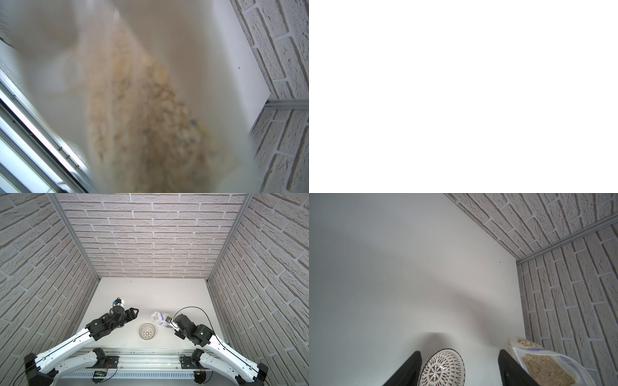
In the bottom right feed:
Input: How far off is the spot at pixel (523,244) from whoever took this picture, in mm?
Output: 674 millimeters.
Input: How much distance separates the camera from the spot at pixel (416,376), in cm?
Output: 8.3 centimeters.
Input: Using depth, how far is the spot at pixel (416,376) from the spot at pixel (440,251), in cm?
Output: 34.1 centimeters.
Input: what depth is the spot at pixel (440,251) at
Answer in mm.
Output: 366 millimeters.
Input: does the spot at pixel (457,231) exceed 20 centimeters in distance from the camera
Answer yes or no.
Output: Yes.
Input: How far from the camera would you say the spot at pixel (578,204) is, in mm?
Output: 470 millimeters.
